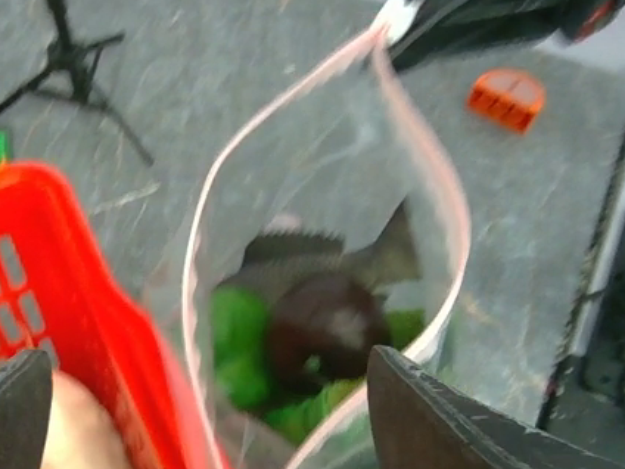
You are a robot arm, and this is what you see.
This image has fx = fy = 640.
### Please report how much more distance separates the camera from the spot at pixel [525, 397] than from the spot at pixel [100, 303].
25.4 cm

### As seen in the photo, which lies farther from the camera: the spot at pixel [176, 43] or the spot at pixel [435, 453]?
the spot at pixel [176, 43]

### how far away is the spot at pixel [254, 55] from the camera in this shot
69.5 cm

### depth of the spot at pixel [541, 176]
63.6 cm

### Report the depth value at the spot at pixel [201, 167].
60.5 cm

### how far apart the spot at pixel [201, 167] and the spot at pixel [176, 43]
17.6 cm

